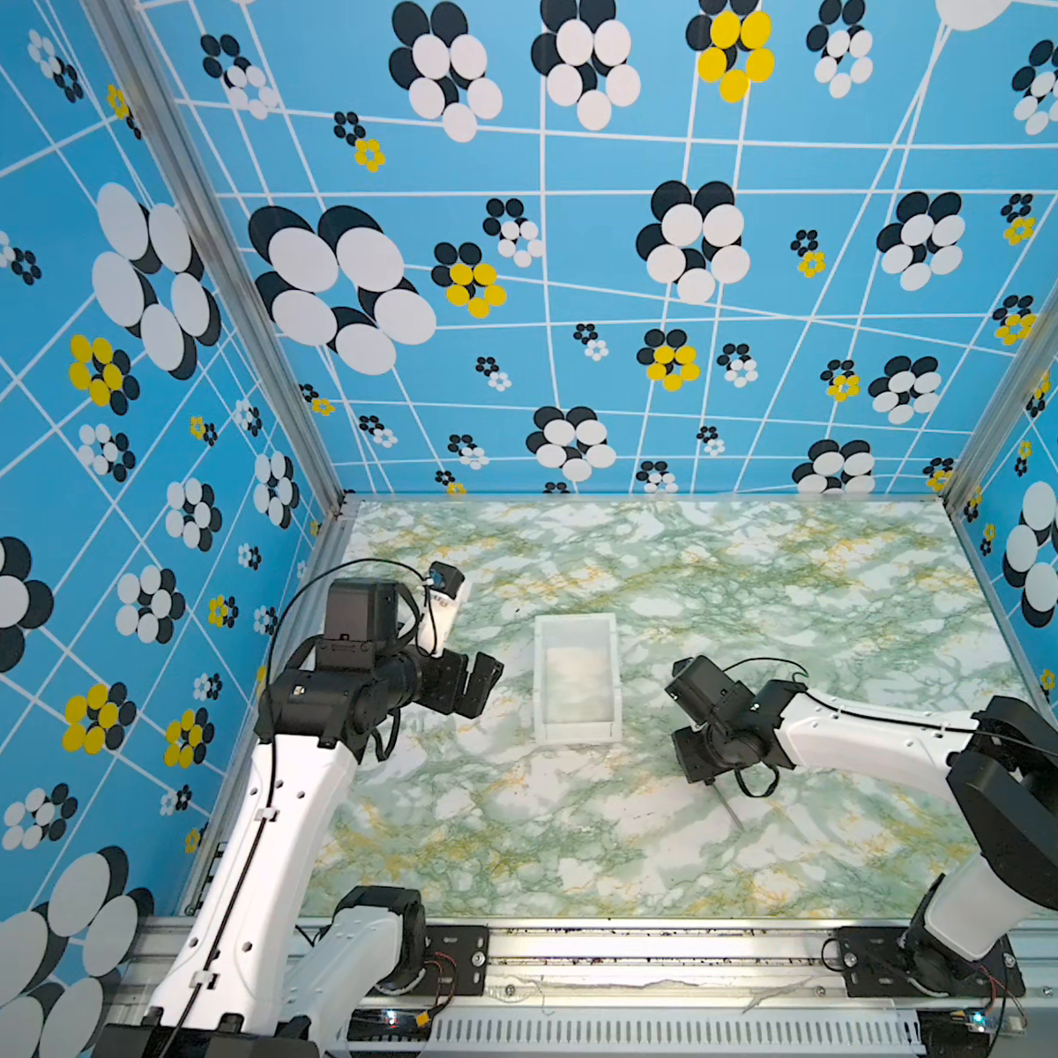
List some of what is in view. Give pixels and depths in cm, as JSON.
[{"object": "white translucent plastic bin", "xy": [578, 681], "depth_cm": 98.2}]
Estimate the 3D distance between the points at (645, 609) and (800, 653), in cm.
25.3
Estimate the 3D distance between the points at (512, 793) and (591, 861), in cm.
13.8
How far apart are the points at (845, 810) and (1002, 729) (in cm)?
40.6
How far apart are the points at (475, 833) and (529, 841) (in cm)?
7.2
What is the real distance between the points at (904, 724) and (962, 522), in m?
0.860
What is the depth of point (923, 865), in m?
0.819
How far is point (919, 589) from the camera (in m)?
1.092
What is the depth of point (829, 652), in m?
1.018
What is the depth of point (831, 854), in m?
0.827
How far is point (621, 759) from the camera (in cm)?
90.9
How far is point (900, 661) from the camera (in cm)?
100.4
